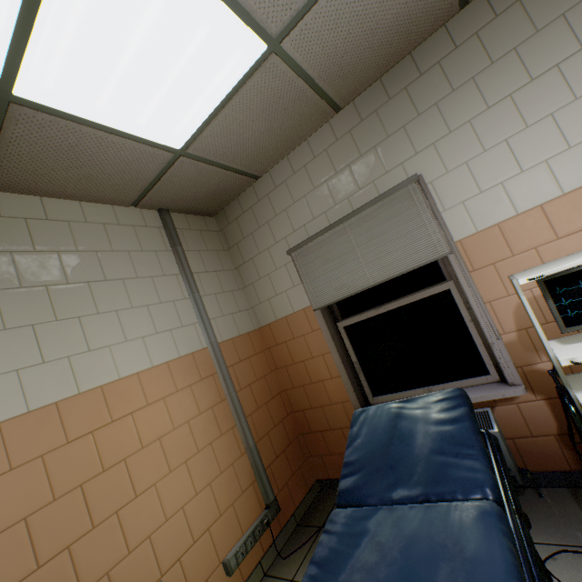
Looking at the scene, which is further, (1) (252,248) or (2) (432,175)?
(1) (252,248)

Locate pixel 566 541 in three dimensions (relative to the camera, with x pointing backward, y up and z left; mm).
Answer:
(-1675, -1442, -1588)

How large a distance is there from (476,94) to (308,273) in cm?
183

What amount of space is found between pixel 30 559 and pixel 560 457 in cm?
323

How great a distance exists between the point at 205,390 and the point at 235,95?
2.28 m

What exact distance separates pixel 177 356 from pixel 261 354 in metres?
1.01

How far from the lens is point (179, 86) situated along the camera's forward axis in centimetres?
172

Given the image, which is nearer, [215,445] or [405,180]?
[405,180]

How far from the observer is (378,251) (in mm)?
2441

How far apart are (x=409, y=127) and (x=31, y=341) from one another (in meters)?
3.01

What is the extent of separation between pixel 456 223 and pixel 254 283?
2045 millimetres

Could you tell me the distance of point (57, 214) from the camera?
2.16 meters

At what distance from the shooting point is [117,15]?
4.23 ft

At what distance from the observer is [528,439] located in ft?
6.91

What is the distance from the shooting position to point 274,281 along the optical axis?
3.15 metres

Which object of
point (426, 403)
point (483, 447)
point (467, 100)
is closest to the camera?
point (483, 447)

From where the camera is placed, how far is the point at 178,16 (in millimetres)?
1382

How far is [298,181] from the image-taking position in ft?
9.35

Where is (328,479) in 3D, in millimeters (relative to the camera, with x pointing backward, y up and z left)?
(-3064, -1987, -397)

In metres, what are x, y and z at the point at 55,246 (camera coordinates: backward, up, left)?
(-2.07, 0.31, 1.67)

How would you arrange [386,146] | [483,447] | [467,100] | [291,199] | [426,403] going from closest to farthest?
[483,447] < [426,403] < [467,100] < [386,146] < [291,199]

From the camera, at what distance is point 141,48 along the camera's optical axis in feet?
4.75
